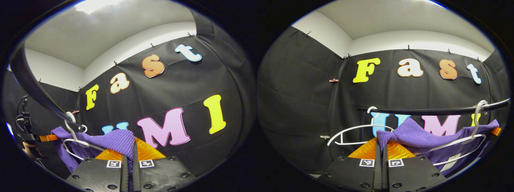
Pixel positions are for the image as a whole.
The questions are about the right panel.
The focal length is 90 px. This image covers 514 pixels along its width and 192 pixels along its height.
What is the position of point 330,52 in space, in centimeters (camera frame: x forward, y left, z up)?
(80.7, 70.9, 64.9)

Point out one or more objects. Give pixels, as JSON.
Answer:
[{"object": "empty white hanger", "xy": [354, 133]}, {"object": "paper tag", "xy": [447, 166]}, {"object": "black rail", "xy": [438, 110]}, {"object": "purple ribbed sweater", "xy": [424, 136]}]

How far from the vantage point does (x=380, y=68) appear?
2.570 ft

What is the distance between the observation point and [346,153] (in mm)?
668

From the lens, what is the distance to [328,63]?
2.650 feet

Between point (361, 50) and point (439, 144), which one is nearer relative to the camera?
point (439, 144)

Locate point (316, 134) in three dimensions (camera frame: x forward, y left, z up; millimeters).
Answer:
(543, 673, -425)

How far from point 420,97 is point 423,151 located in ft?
1.81

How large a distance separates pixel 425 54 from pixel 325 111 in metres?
1.24

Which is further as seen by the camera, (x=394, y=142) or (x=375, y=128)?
(x=375, y=128)

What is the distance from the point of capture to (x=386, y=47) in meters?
1.23

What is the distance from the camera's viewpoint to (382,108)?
0.67m

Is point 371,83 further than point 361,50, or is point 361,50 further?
point 361,50

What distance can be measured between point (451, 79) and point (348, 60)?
3.976ft

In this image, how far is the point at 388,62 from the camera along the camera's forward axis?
30.89 inches

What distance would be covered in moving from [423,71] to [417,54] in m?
0.24

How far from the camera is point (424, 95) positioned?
23.96 inches

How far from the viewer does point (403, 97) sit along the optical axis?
2.127ft
